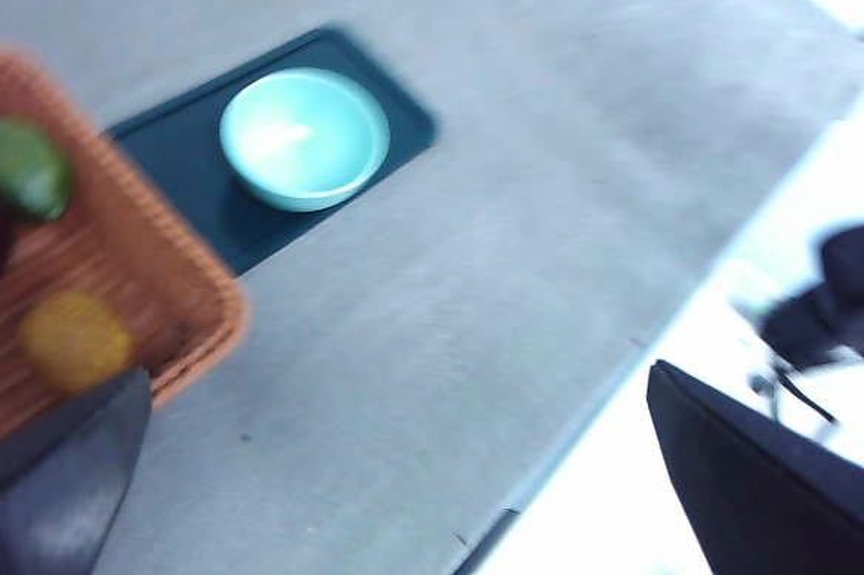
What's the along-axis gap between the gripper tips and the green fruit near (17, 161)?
32.4cm
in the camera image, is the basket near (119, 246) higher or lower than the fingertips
higher
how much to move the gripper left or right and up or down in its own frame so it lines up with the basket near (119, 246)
left 20.1cm and down 11.3cm
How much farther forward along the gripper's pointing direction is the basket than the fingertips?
33.5cm
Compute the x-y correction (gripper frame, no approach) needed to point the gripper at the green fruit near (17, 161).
left 25.4cm and down 4.8cm
